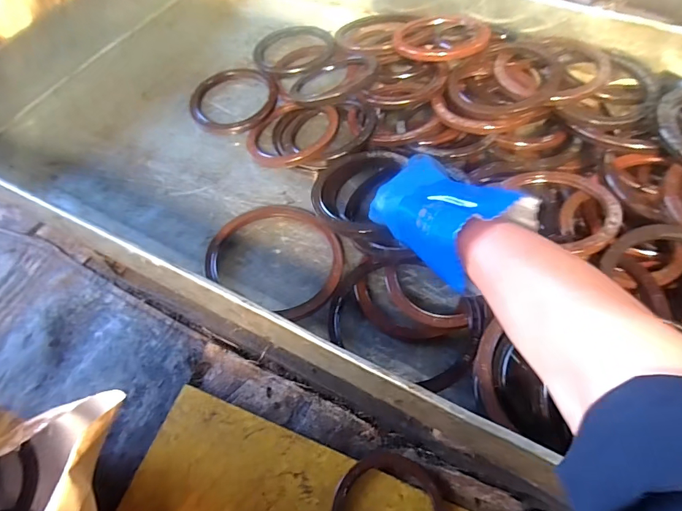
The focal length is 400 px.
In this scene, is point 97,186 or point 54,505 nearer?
point 54,505

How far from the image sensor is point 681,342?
0.213m

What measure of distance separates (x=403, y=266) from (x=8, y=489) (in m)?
0.606

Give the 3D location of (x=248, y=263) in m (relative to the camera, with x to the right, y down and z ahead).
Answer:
(-0.130, 0.012, 0.558)

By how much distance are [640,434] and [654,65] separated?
77.1 cm

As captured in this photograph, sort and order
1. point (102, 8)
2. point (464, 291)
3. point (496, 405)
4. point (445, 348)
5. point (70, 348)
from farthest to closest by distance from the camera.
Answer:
point (102, 8) → point (70, 348) → point (445, 348) → point (496, 405) → point (464, 291)

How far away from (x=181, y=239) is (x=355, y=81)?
0.368m

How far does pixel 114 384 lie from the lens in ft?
2.004

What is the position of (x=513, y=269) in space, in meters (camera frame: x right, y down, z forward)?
(0.125, 0.010, 0.293)

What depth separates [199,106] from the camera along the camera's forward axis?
698 millimetres

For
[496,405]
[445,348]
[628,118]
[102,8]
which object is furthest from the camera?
[102,8]

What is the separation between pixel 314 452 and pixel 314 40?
71.9 centimetres

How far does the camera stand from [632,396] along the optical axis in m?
0.187

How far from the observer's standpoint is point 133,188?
613mm

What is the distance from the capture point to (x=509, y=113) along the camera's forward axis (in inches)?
23.03

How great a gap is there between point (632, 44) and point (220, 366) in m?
0.869

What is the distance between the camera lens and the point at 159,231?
0.575m

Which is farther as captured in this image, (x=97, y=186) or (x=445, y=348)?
(x=97, y=186)

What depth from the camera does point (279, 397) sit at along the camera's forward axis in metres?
0.602

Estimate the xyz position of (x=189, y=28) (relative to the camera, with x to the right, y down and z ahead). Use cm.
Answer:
(-31.1, -46.6, 82.2)

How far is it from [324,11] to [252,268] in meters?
0.628

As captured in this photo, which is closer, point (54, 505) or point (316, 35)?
point (54, 505)

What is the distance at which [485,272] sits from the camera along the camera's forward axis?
12.34 inches
